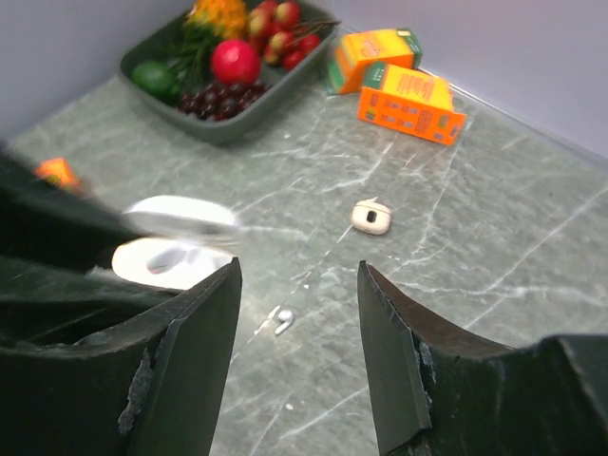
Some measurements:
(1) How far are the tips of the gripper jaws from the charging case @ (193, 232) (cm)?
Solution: 6.4 centimetres
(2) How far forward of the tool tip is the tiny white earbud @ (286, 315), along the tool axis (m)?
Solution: 0.127 metres
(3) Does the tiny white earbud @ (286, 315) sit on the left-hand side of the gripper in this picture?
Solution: yes
